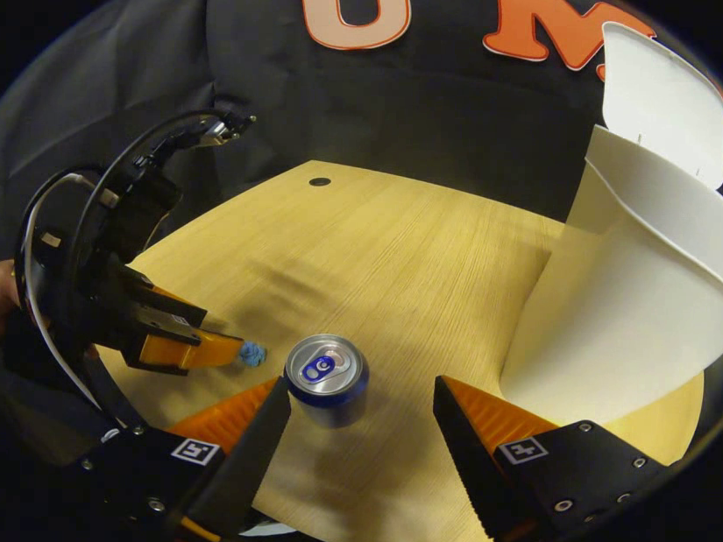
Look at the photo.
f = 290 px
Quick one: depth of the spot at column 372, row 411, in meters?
0.25 meters
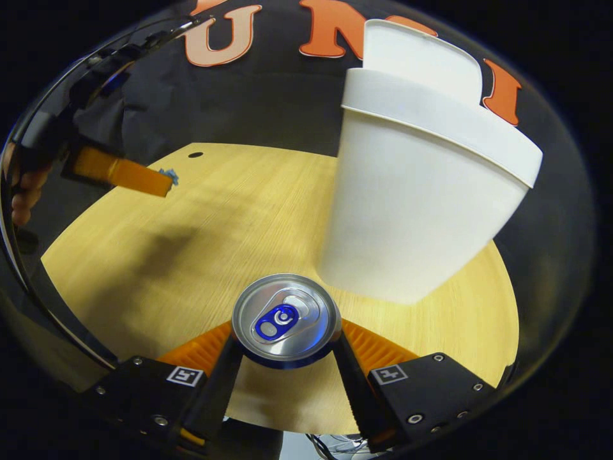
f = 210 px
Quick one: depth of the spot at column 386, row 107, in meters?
0.10 meters
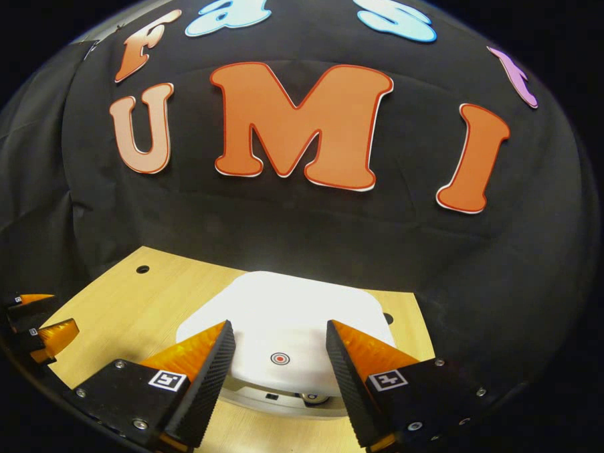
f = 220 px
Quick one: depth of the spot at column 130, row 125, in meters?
0.37 meters
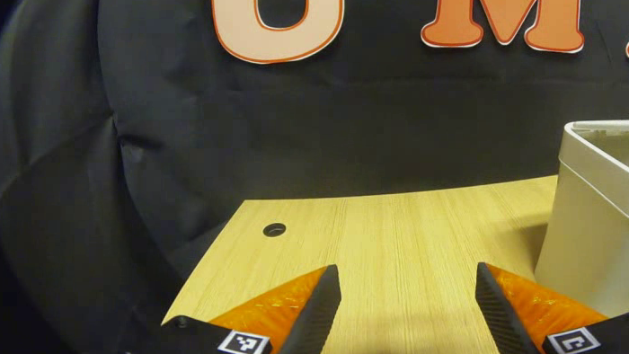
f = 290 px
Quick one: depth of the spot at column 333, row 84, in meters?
0.53 meters
